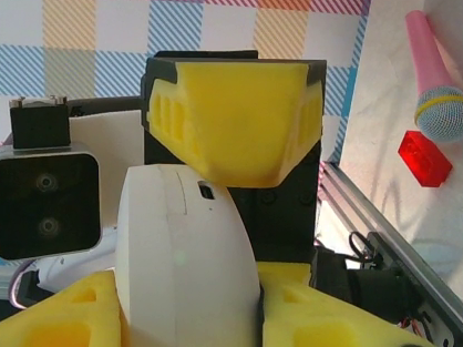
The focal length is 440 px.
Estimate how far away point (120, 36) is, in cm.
72.3
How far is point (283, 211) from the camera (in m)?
0.174
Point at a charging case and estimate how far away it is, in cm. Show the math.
Position in the image: (185, 256)
Endpoints: (115, 282), (258, 282)
Apparent size = 258 - 115 = 143 px
True size ≈ 2.7 cm
Depth = focal length × true size / apparent size = 440 × 2.7 / 143 = 8.3 cm
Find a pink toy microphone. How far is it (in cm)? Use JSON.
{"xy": [436, 90], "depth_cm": 42.1}
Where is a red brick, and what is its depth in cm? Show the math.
Position in the image: (424, 159)
Endpoints: (404, 136), (442, 182)
Apparent size = √((442 - 404)² + (182 - 136)²) = 60 px
True size ≈ 6.6 cm
Depth = focal length × true size / apparent size = 440 × 6.6 / 60 = 48.4 cm
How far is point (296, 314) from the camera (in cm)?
7.2
